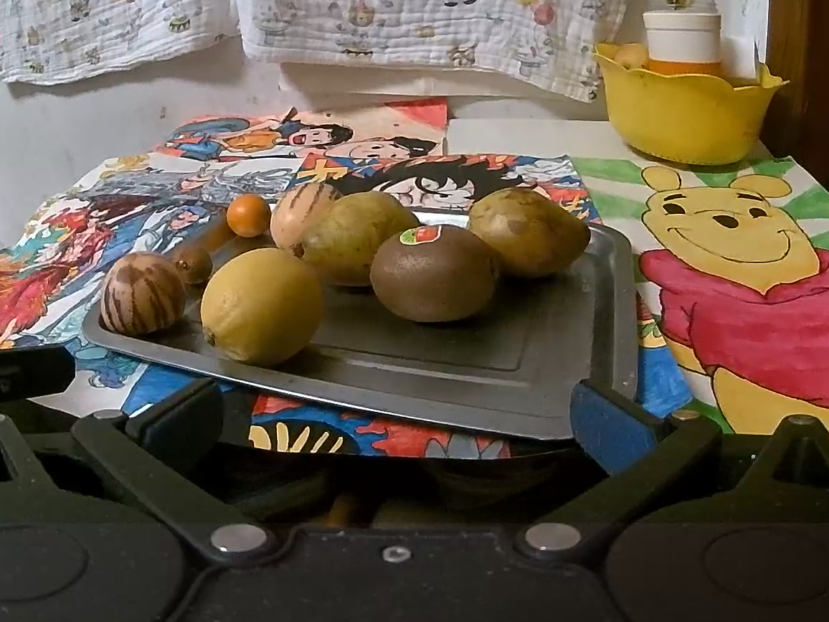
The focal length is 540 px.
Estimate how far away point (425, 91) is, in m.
0.644
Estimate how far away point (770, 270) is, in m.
0.313
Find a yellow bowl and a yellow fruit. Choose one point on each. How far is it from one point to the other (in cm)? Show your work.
Yellow bowl: pixel (687, 117), depth ≈ 43.3 cm
Yellow fruit: pixel (261, 308), depth ≈ 23.2 cm
Gap across the image ≈ 36.1 cm
Depth gap = 43.3 - 23.2 = 20.1 cm
Straight-line distance = √(gap across the image² + depth gap²) = √(36.1² + 20.1²) = 41.3 cm
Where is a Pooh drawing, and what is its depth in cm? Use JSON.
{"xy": [787, 331], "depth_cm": 25.5}
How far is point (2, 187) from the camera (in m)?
0.833
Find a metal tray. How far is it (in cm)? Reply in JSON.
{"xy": [504, 369], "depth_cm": 24.7}
